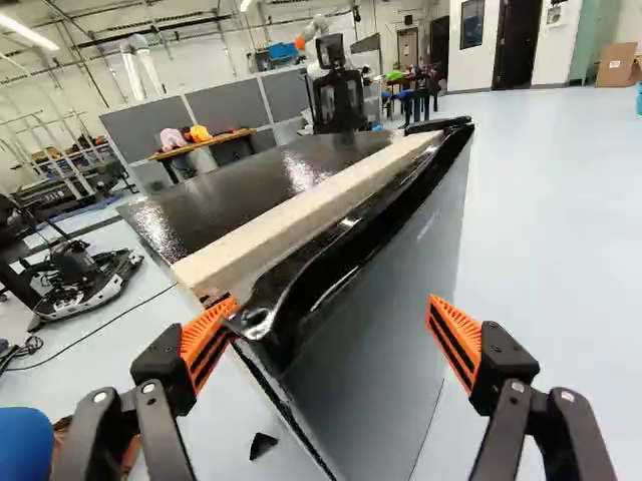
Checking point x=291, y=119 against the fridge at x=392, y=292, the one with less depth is the fridge at x=392, y=292.
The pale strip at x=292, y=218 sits 22.0 cm from the camera.
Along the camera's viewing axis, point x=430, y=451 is 68.2 cm out.
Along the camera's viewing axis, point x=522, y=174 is 197.8 cm out.
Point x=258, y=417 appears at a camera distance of 84.9 cm.
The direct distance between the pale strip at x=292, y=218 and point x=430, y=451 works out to 83.0 cm.
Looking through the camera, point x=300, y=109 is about 311.7 cm away.
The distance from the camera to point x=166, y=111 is 232.0 cm.
